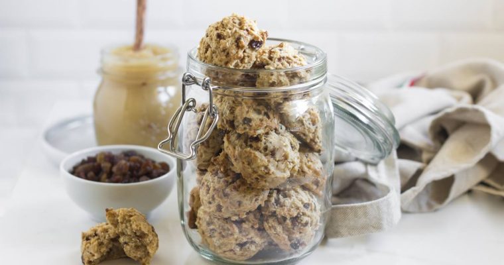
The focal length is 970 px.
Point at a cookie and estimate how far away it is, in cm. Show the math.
Location: (263, 157)
Edges: (224, 150), (298, 161)
Span in the image = √((298 - 224)² + (161 - 150)²) = 75 px
Physical span ≈ 5.3 cm
Depth = focal length · physical span / span in the image = 970 · 5.3 / 75 = 68.5 cm
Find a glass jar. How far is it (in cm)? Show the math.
Location: (136, 95)
Edges: (117, 144), (154, 46)
Span in the image = √((154 - 117)² + (144 - 46)²) = 105 px
Physical span ≈ 9.6 cm
Depth = focal length · physical span / span in the image = 970 · 9.6 / 105 = 88.7 cm
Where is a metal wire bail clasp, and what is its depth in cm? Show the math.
Location: (180, 115)
Edges: (176, 158), (205, 77)
Span in the image = √((205 - 176)² + (158 - 77)²) = 86 px
Physical span ≈ 6.2 cm
Depth = focal length · physical span / span in the image = 970 · 6.2 / 86 = 69.9 cm
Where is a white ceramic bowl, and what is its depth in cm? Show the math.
Location: (117, 191)
Edges: (63, 185), (172, 183)
Span in the image = √((172 - 63)² + (185 - 183)²) = 109 px
Physical span ≈ 8.7 cm
Depth = focal length · physical span / span in the image = 970 · 8.7 / 109 = 77.4 cm
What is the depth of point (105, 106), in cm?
89.3
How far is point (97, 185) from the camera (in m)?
0.769
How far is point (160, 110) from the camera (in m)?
0.893
